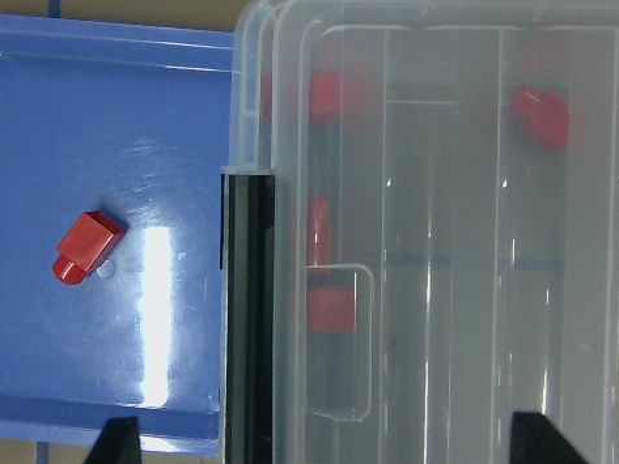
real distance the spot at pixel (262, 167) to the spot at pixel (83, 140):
23.3 cm
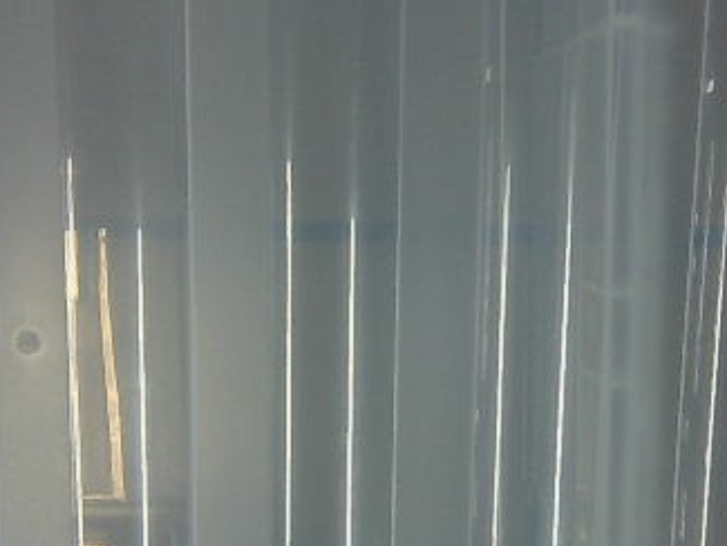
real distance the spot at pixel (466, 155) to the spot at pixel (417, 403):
7.7 cm
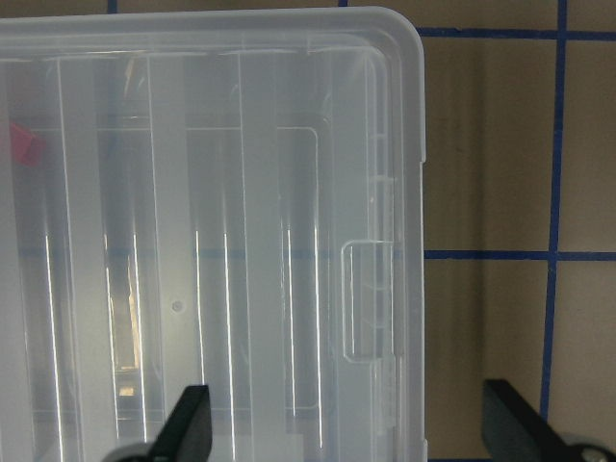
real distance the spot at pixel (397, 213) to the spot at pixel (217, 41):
17.2 cm
